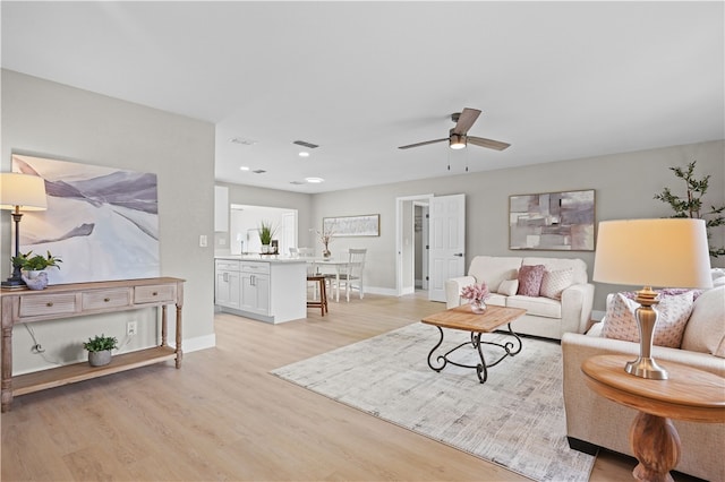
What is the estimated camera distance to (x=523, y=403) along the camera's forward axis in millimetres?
2578

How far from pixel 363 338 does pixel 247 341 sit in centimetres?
133

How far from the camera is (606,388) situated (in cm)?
145

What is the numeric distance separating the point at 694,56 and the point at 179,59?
3.57 metres

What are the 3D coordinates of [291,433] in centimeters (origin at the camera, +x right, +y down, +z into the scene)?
(-42, 116, 219)

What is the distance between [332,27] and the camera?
2189mm

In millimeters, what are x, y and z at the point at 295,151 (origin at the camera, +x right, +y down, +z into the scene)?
(-938, -1253, 5078)

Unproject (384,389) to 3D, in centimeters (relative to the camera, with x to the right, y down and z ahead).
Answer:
(17, 115, 281)

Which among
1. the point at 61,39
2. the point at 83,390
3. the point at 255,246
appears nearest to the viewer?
the point at 61,39

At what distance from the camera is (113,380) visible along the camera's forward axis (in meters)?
3.00

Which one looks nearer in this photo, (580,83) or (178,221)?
(580,83)

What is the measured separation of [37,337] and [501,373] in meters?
3.74

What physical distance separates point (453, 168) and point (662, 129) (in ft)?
9.30

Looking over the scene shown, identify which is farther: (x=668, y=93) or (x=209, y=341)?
(x=209, y=341)

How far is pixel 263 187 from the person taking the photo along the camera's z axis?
321 inches

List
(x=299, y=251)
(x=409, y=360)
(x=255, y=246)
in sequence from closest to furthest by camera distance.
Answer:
(x=409, y=360) → (x=299, y=251) → (x=255, y=246)

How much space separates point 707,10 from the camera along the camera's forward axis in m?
2.02

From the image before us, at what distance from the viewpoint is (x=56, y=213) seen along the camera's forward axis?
2.90m

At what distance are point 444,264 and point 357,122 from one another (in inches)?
152

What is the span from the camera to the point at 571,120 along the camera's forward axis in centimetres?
382

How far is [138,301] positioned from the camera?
3016 millimetres

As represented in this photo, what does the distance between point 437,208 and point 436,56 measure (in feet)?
15.3
